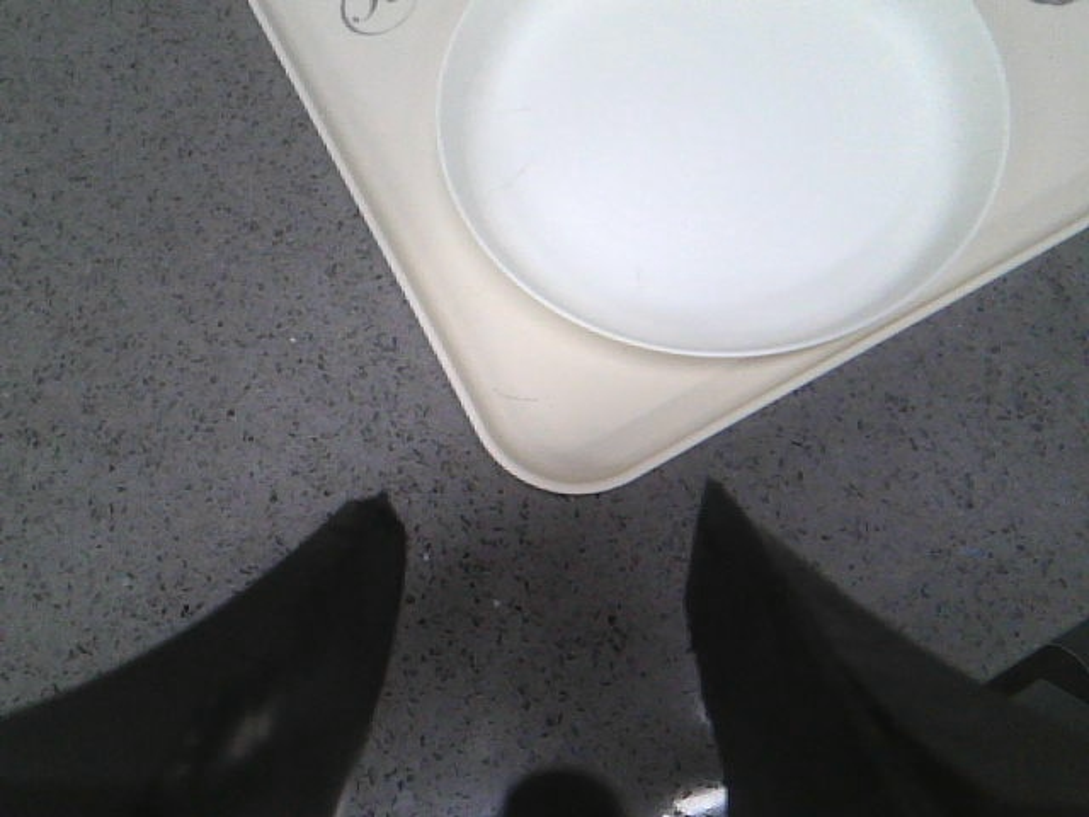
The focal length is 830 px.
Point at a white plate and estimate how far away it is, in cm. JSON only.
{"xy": [705, 177], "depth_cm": 28.8}
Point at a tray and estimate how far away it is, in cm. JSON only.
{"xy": [575, 409], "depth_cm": 26.5}
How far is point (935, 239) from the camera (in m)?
0.270
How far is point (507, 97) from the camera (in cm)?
30.5
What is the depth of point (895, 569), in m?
0.242
